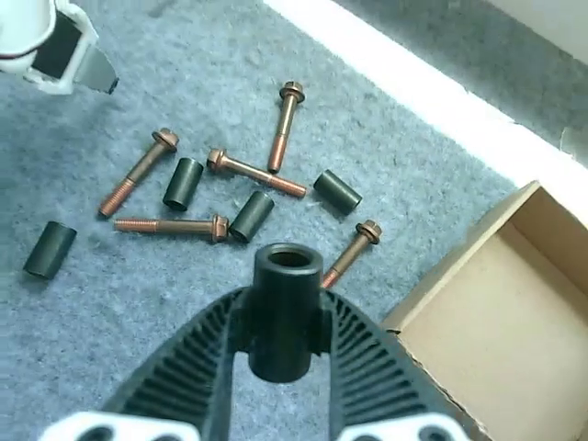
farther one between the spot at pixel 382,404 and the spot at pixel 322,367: spot at pixel 322,367
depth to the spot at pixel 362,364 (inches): 4
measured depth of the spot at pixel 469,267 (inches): 12
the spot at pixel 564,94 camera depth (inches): 15
